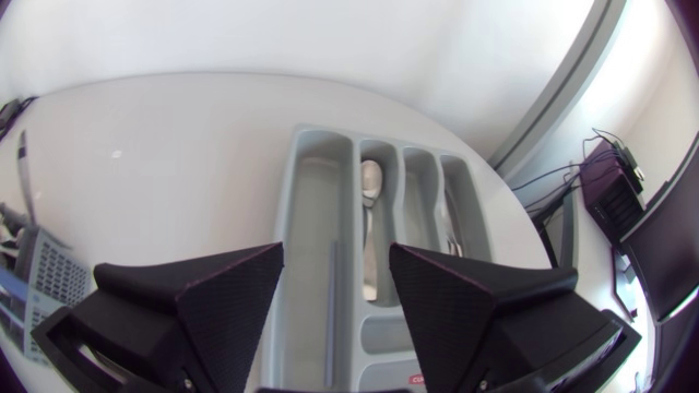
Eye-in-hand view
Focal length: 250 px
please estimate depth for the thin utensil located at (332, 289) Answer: 266mm
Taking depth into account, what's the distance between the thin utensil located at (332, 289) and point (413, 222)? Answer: 154mm
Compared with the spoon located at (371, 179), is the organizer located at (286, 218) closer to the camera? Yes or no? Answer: yes
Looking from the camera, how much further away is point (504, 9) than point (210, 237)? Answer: 104mm
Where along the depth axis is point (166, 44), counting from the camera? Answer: 404mm
